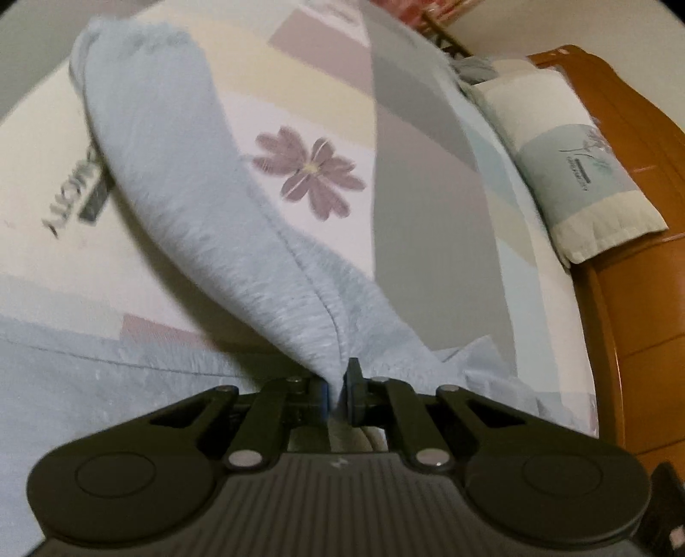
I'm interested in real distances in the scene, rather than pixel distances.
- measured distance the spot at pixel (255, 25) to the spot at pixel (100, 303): 38.7 centimetres
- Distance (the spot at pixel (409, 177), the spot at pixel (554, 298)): 43.0 centimetres
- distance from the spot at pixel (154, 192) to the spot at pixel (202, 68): 12.1 centimetres
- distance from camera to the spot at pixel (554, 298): 53.4 centimetres
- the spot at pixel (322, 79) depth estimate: 32.1 centimetres
